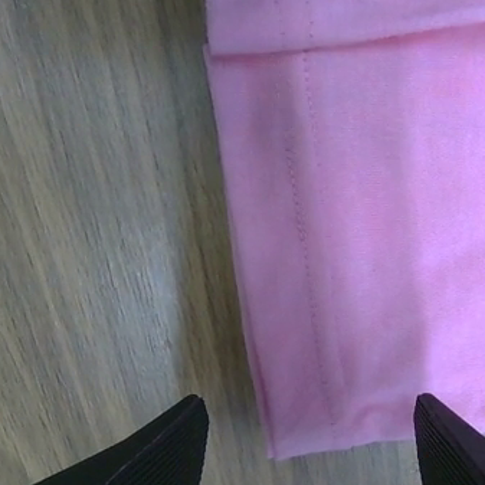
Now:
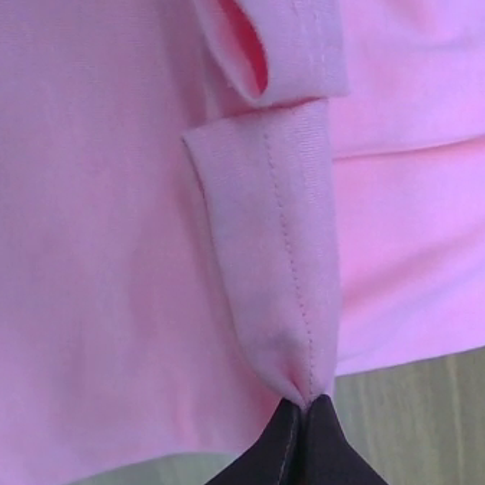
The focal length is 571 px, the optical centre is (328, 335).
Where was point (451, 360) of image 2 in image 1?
out of view
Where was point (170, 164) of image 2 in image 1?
out of view
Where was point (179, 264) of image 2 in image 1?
out of view
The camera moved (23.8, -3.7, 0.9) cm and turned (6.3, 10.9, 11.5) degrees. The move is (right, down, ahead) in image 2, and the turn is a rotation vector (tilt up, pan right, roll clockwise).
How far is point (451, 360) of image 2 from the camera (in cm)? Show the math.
Match in image 1: out of view, so can't triangulate
Depth ~ 23.6 cm
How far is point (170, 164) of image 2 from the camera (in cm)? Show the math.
Match in image 1: out of view, so can't triangulate
Depth ~ 17.6 cm
